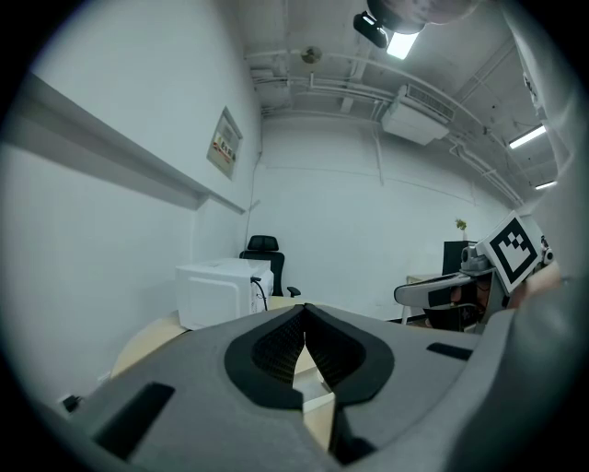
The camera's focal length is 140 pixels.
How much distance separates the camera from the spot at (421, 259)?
163.0 centimetres
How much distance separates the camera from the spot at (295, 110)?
166.5 centimetres
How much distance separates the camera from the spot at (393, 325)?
6.5 centimetres
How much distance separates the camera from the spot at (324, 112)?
167.9 centimetres
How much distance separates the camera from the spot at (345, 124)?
176.1 centimetres
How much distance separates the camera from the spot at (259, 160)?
172.0 centimetres
